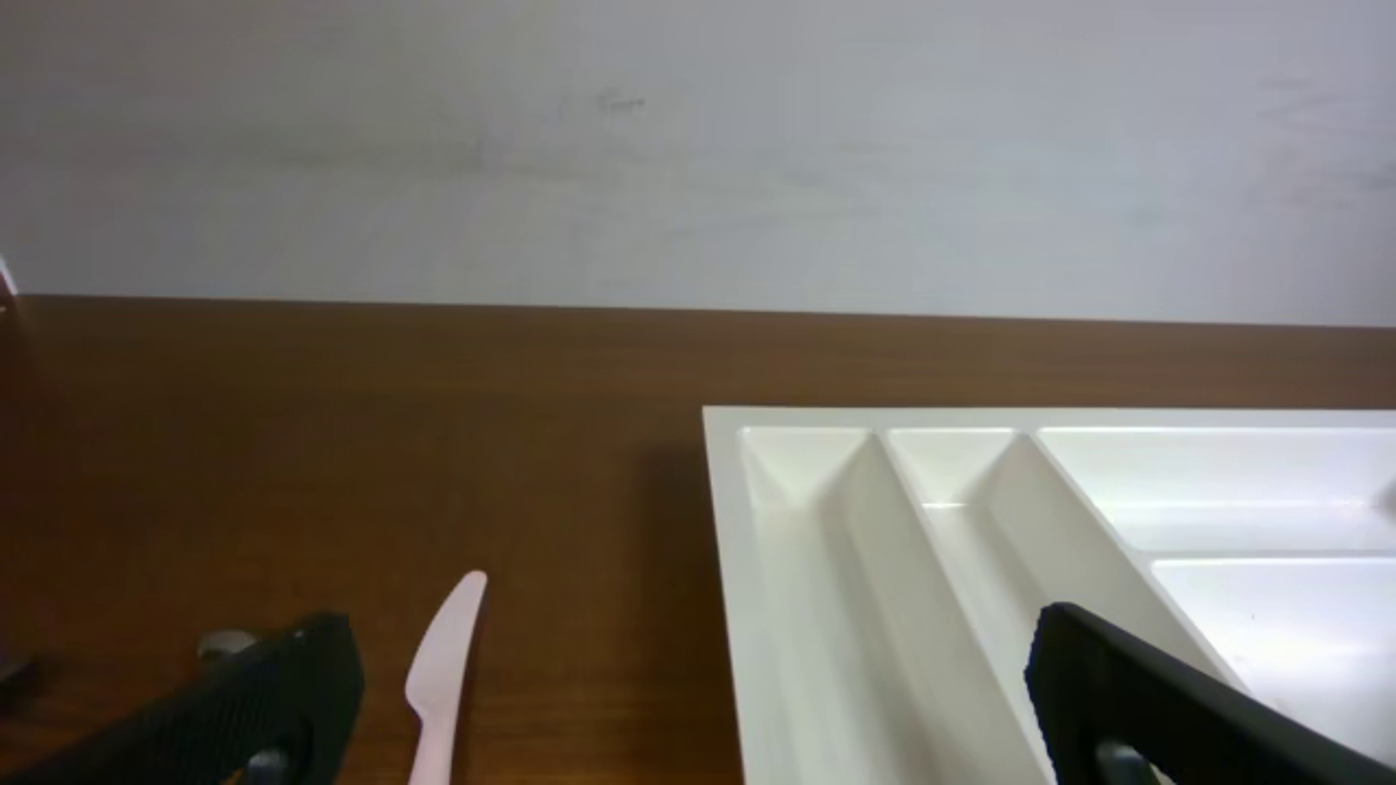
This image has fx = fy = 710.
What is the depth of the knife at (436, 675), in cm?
29.7
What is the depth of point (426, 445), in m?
0.42
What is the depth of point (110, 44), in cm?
50.3
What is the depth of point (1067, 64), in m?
0.54
